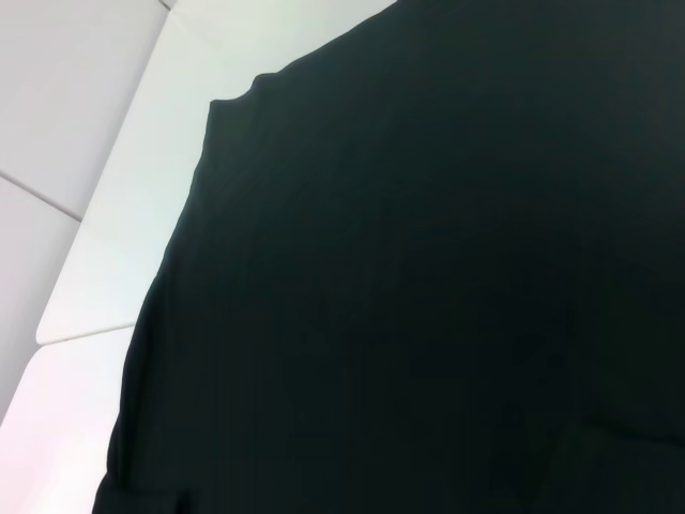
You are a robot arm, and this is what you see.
Quick check: how far is the surface at x=500, y=401 from the black fabric located at x=427, y=268? Answer in a sentence. Answer: As the crow flies, the surface at x=500, y=401 to the black fabric located at x=427, y=268 is 10.7 cm.
Camera distance of the surface at x=96, y=138? Answer in a sentence. Answer: The distance between the camera and the surface at x=96, y=138 comes out to 91.5 cm.
I'd like the distance from the camera to the surface at x=626, y=371. Answer in a sentence. Answer: The distance between the camera and the surface at x=626, y=371 comes out to 30.6 cm.
Say the depth of the black fabric located at x=427, y=268. Answer in a sentence. Answer: The camera depth at the black fabric located at x=427, y=268 is 41.8 cm.
Looking at this photo, what's the depth of the surface at x=302, y=85? Answer in a sentence. Answer: From the lens, the surface at x=302, y=85 is about 64.1 cm away.
If I'm looking through this camera, how far away is the surface at x=73, y=226? Answer in a sentence. Answer: The surface at x=73, y=226 lies at roughly 86.7 cm from the camera.
